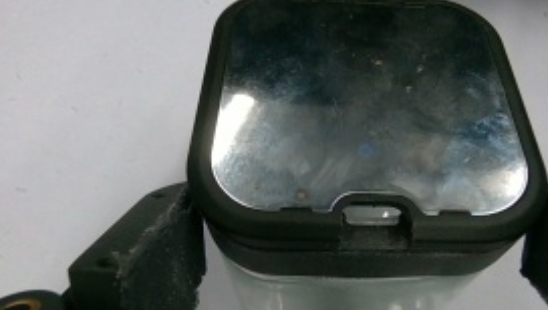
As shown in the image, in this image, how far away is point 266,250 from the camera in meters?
0.081

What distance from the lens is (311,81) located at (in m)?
0.084

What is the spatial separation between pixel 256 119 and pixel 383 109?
0.023 metres

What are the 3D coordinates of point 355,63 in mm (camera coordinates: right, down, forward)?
(16, -18, 86)

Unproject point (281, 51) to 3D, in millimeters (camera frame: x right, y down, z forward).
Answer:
(2, -21, 89)

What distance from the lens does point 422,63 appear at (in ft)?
0.282

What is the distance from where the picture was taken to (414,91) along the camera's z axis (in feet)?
0.269

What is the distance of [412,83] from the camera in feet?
0.272

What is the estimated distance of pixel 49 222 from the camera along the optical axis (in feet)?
0.597

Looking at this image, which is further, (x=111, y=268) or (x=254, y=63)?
(x=254, y=63)

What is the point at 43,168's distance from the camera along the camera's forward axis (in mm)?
197

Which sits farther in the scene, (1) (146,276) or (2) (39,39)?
(2) (39,39)

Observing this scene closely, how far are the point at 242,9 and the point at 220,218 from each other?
0.047m

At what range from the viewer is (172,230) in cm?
8.1

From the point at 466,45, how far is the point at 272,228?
0.055 meters

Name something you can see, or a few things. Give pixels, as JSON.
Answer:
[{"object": "clear glass jar", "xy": [357, 304]}]

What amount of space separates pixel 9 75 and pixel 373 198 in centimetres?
21.9

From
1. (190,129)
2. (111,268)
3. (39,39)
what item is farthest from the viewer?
(39,39)
